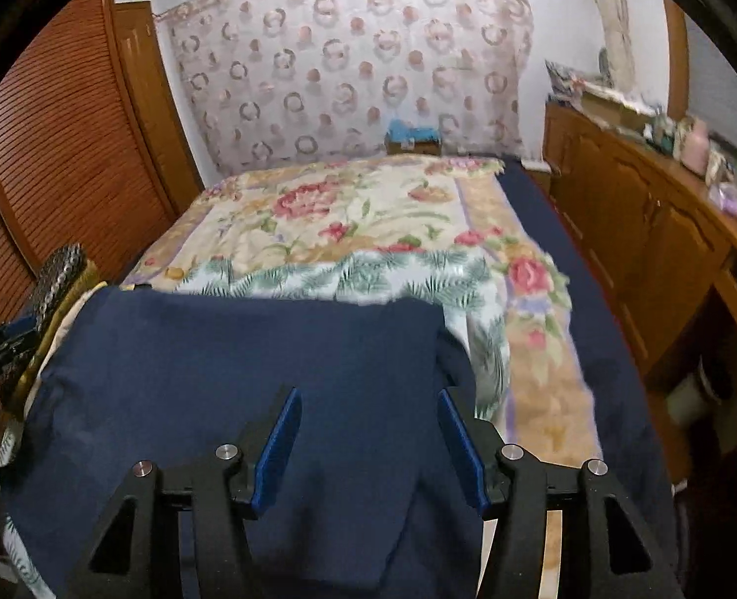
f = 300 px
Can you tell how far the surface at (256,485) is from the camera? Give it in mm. 64 millimeters.
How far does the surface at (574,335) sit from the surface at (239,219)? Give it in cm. 118.5 centimeters.
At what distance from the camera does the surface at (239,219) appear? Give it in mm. 1119 millimeters.
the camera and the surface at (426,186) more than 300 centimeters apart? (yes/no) No.
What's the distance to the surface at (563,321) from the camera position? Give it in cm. 57.9 centimeters.
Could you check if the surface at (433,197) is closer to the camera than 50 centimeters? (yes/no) No.
